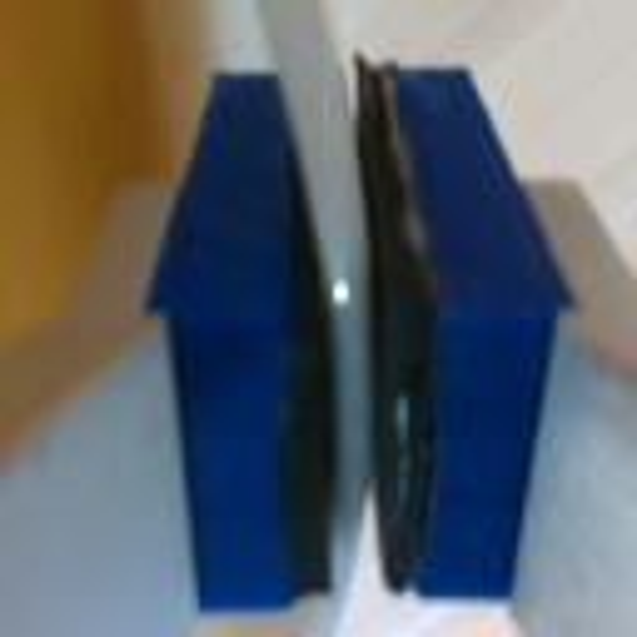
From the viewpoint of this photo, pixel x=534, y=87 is 14 centimetres away.
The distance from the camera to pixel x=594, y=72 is 14 centimetres.
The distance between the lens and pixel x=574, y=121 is 14 centimetres.
